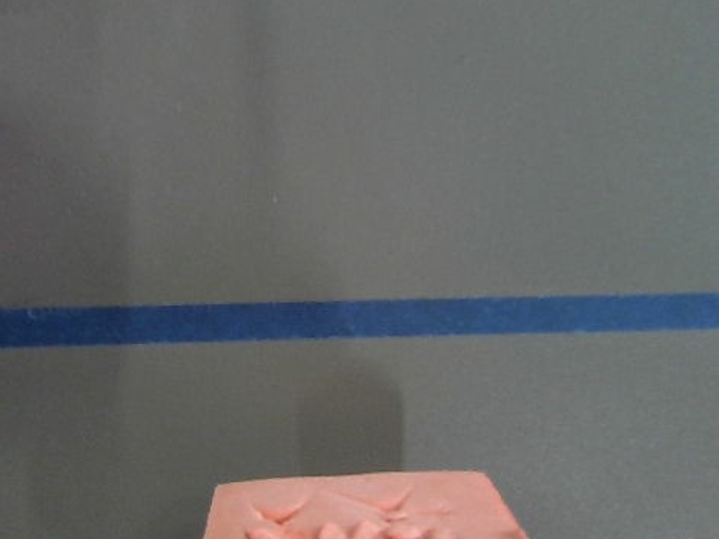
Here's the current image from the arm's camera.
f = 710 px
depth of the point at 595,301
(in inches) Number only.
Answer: 7.6
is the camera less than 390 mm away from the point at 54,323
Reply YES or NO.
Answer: YES.
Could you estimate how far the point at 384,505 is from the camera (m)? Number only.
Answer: 0.136
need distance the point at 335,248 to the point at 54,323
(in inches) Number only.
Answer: 2.8
